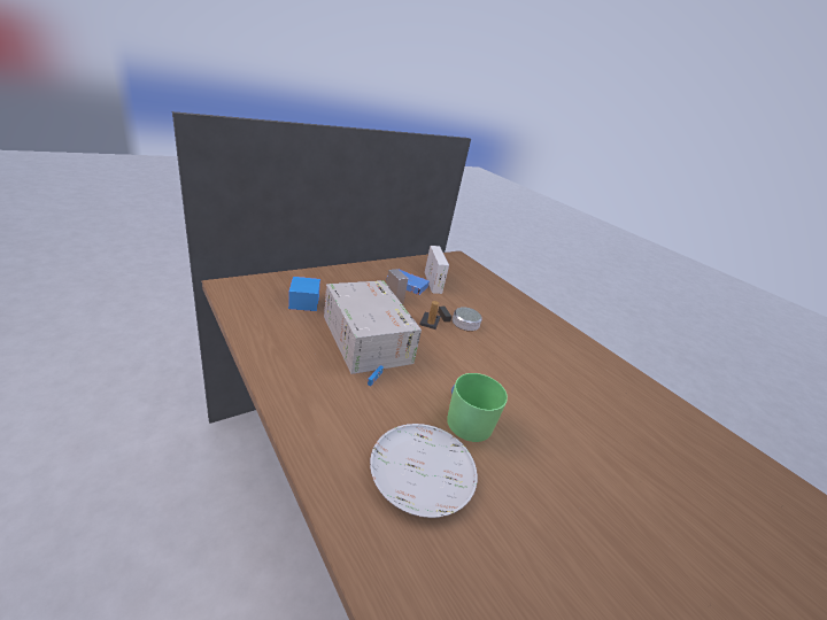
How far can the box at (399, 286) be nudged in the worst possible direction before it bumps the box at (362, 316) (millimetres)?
65mm
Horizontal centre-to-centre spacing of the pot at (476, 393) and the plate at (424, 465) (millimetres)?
173mm
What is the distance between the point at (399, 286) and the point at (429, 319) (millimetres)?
138mm
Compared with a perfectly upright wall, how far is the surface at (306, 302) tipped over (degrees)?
0 degrees
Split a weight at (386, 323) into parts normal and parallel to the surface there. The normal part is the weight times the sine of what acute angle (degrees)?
90 degrees
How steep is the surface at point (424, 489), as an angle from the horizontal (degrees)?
0 degrees
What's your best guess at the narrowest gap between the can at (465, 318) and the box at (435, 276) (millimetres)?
134mm
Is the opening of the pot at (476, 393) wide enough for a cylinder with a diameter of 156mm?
No
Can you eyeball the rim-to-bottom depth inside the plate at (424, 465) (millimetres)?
14mm
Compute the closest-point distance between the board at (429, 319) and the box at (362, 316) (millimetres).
92mm
